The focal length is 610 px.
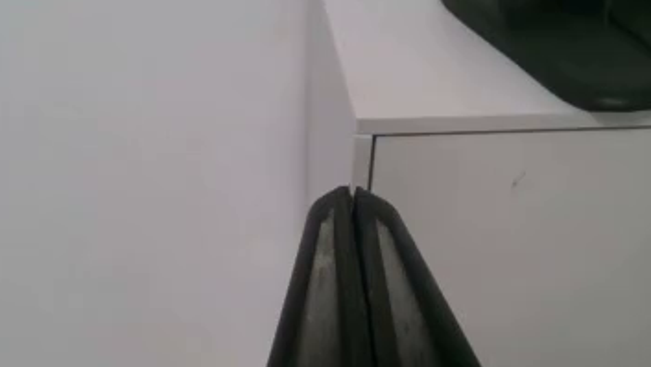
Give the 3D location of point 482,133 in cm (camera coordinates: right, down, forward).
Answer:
(7.3, -2.3, 29.1)

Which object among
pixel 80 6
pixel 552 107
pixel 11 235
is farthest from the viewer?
pixel 11 235

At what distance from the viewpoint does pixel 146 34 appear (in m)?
0.515

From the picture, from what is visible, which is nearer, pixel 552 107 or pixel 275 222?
pixel 552 107

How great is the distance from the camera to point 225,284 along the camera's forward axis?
68.5 cm

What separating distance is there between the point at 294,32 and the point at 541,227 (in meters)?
0.286

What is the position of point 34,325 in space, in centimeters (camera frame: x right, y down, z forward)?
(-34.8, 16.9, 68.9)

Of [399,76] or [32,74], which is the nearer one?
[399,76]

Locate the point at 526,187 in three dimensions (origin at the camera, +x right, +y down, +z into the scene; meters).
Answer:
(0.102, 0.002, 0.315)

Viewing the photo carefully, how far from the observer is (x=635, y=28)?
0.347 metres

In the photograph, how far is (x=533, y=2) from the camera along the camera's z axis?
370 mm

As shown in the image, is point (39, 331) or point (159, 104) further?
point (39, 331)

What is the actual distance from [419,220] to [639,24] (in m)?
0.170

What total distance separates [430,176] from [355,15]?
13.1 cm

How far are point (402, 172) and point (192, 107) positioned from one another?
312mm

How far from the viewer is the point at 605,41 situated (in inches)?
13.09

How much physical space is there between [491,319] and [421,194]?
0.121m

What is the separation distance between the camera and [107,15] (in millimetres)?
502

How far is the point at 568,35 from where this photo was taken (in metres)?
0.335

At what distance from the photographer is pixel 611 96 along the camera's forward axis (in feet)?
0.951

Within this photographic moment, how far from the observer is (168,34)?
51.7cm

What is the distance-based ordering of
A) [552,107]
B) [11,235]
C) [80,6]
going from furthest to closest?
[11,235] → [80,6] → [552,107]

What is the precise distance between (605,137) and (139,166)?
426 millimetres
